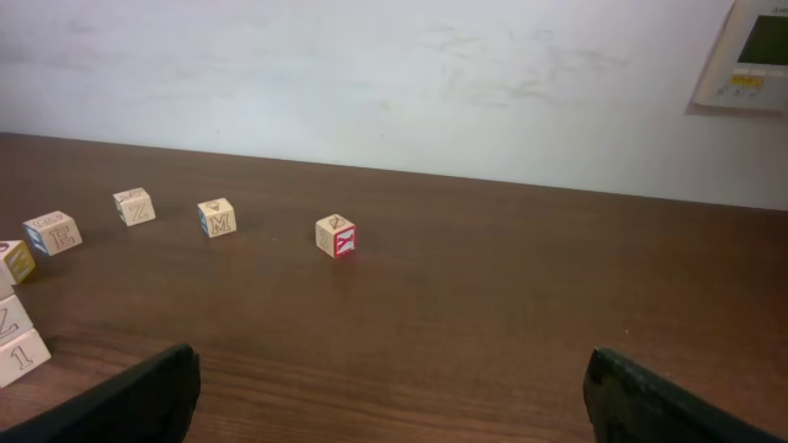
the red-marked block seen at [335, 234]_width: 1.7 inches
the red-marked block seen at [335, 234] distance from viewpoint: 15.9 inches
